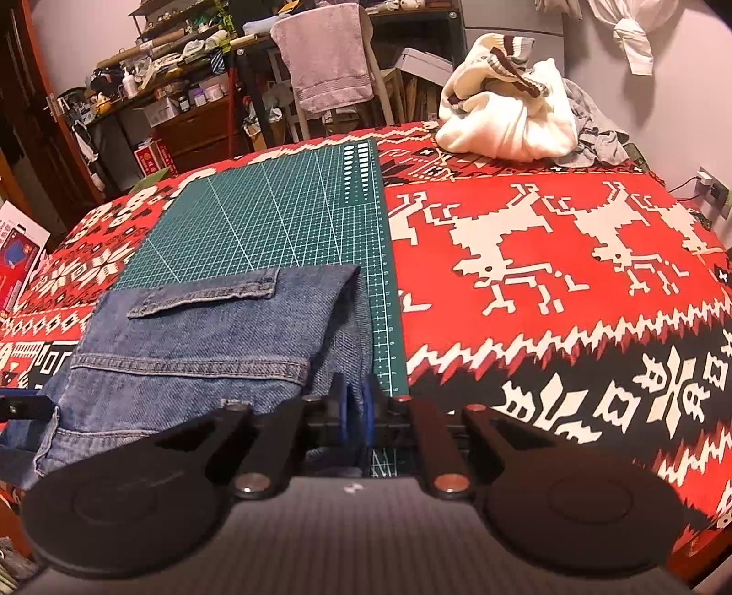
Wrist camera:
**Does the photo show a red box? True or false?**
true

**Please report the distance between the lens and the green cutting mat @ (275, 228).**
~12.1 inches

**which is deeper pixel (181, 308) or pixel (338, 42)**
pixel (338, 42)

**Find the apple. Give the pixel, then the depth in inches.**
I'd need a view that shows the apple, and this one doesn't.

